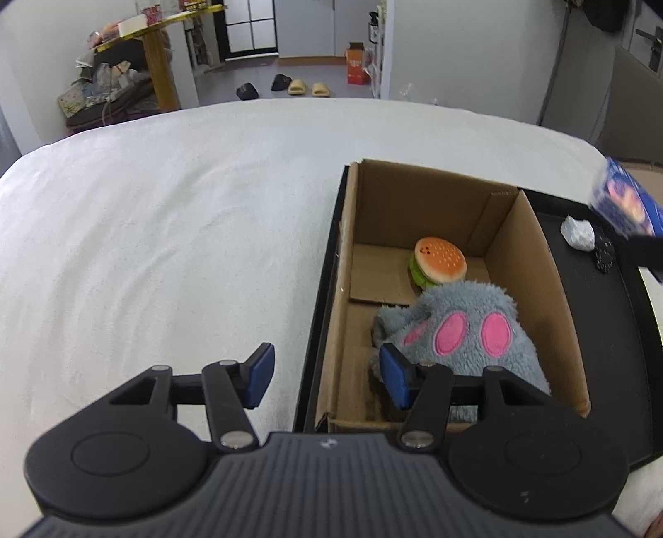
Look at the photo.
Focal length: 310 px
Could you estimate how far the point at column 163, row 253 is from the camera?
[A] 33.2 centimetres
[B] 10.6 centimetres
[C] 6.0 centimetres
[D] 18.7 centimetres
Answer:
[A] 33.2 centimetres
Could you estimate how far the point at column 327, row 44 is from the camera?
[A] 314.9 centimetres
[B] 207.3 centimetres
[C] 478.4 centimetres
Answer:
[B] 207.3 centimetres
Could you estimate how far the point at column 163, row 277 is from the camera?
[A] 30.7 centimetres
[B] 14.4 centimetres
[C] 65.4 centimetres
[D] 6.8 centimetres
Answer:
[A] 30.7 centimetres
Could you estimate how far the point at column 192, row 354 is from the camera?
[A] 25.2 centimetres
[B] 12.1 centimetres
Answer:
[A] 25.2 centimetres
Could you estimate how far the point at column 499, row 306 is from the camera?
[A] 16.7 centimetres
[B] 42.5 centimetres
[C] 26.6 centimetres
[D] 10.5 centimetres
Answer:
[A] 16.7 centimetres
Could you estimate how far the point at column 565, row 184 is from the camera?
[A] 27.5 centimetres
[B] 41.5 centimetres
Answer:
[B] 41.5 centimetres
